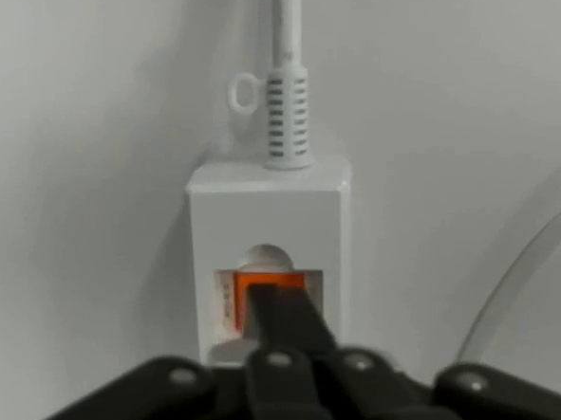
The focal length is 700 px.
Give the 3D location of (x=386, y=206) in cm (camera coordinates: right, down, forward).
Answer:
(3.4, -0.1, 23.8)

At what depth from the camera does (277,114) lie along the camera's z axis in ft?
0.697

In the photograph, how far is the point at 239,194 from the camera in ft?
0.663

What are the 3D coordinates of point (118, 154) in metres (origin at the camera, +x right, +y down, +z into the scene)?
(-0.057, -0.020, 0.241)

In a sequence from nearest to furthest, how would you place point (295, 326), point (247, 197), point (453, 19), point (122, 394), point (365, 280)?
point (122, 394) < point (295, 326) < point (247, 197) < point (453, 19) < point (365, 280)

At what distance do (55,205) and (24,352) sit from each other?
6.5 cm

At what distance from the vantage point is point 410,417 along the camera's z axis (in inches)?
4.18

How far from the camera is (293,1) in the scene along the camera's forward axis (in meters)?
0.211

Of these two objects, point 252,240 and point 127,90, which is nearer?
point 252,240

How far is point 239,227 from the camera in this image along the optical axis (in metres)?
0.204

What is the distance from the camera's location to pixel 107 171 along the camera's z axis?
24.3 cm

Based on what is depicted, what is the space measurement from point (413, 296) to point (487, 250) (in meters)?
0.027

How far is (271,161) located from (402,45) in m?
0.053

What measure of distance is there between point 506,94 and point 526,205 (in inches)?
1.39

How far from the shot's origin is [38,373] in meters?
0.267

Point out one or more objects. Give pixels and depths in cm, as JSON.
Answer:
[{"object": "adapter", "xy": [247, 215], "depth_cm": 20.3}]

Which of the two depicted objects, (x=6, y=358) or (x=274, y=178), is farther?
(x=6, y=358)

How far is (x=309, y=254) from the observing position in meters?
0.204
